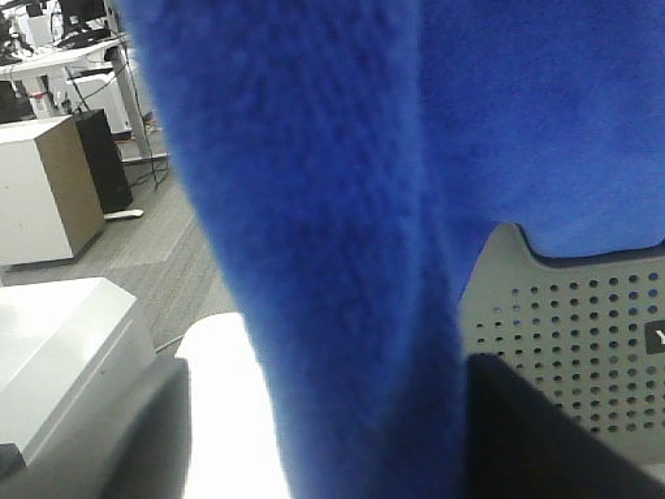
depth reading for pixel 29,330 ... 129.5 cm
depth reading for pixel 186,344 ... 62.2 cm
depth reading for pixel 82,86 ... 355.5 cm
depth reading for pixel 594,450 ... 8.6 cm
